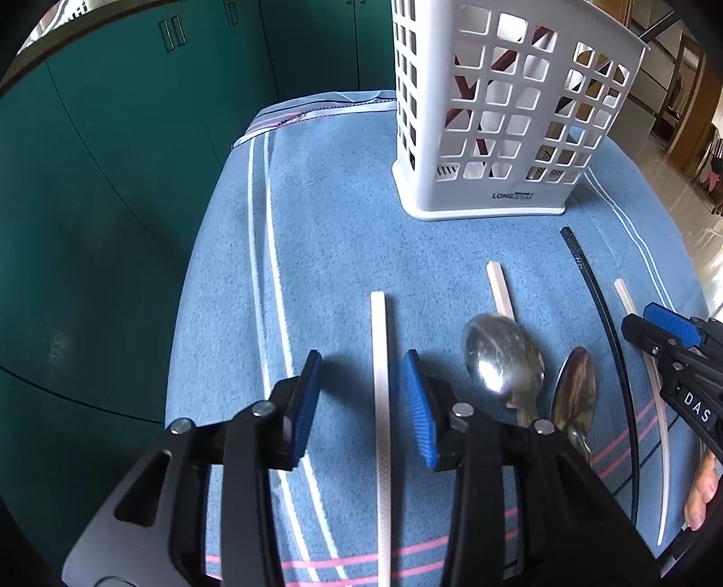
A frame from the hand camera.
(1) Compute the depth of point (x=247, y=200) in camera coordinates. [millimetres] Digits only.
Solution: 185
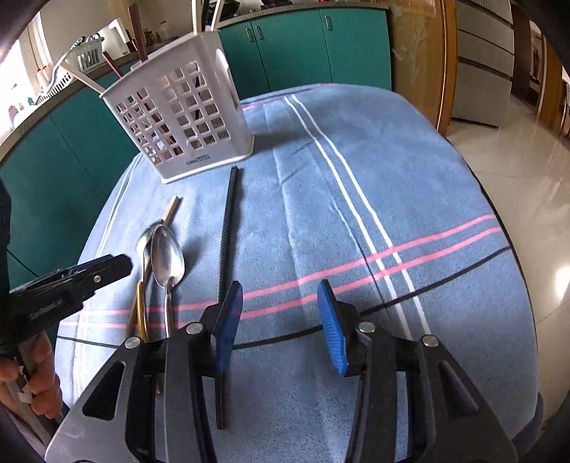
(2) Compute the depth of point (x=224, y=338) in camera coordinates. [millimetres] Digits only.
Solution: 80
